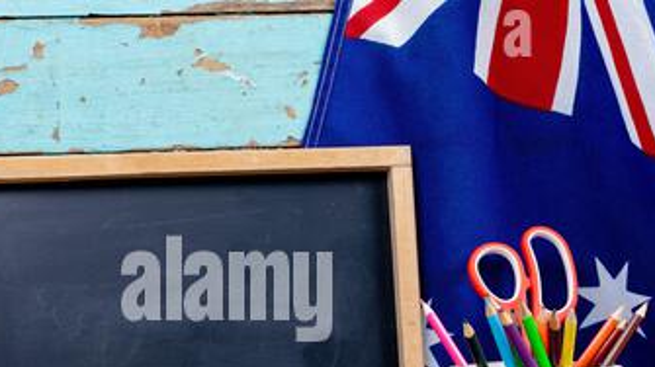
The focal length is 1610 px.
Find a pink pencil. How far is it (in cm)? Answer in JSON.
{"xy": [442, 336], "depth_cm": 93.6}
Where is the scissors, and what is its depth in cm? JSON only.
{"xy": [526, 272], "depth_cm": 97.7}
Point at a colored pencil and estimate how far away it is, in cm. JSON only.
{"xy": [501, 340], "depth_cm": 90.6}
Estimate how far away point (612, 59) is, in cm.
98.2
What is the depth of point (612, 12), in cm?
98.2
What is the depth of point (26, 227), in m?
0.96
